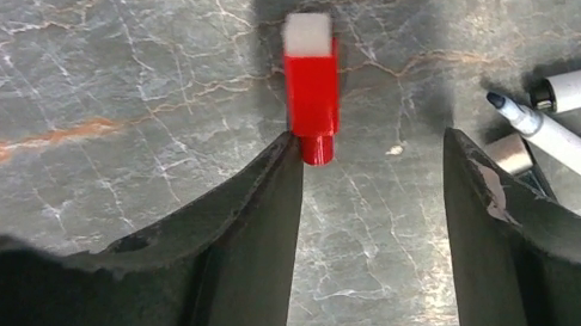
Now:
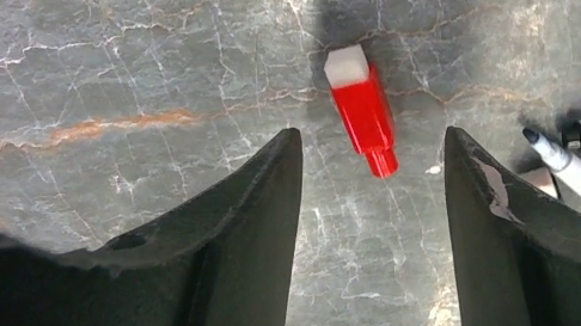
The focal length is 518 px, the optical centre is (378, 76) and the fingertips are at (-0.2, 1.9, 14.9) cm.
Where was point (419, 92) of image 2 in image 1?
[366, 66]
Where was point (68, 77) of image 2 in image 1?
out of view
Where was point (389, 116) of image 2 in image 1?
[338, 97]
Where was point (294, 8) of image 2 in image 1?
out of view
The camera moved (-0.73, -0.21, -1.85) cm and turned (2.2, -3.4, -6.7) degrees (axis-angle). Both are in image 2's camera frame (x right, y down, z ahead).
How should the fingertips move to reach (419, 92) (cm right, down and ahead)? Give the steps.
Match in image 1: (366, 66)
Lens distortion: small
Without the rotation = (366, 66) rotated by (-2.2, 3.4, 6.7) degrees = (397, 86)
Shift in x = 397 − 419 = -22 px
Pixels from centre = 397 − 378 = 19 px
Depth = (focal length × move right − pixels from centre × move ahead) / shift = (518 × (-0.73) − 19 × (-1.85)) / (-22) = (-378.14 − (-35.15)) / (-22) = -342.99 / (-22) = 15.6 cm
Right of the camera = (x − centre x) × depth / focal length = (419 − 378) × 15.6 / 518 = 1.2 cm
Down from the camera = (y − centre y) × depth / focal length = (92 − 76) × 15.6 / 518 = 0.5 cm
From the fingertips = (right, down, depth) − fingertips = (1.2, 0.5, 15.6) − (-0.2, 1.9, 14.9) = (1.4, -1.4, 0.7) cm
Would closing now pinch that exact spot? maybe
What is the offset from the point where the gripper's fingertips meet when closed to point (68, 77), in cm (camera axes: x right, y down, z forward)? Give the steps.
Match in image 1: out of view, so can't triangulate
Estimated depth ≈ 16.3 cm
Right of the camera = (x − centre x) × depth / focal length = (68 − 378) × 16.3 / 518 = -9.8 cm
Down from the camera = (y − centre y) × depth / focal length = (77 − 76) × 16.3 / 518 = 0.0 cm
From the fingertips = (right, down, depth) − fingertips = (-9.8, 0.0, 16.3) − (-0.2, 1.9, 14.9) = (-9.6, -1.9, 1.4) cm
Would closing now pinch that exact spot? no
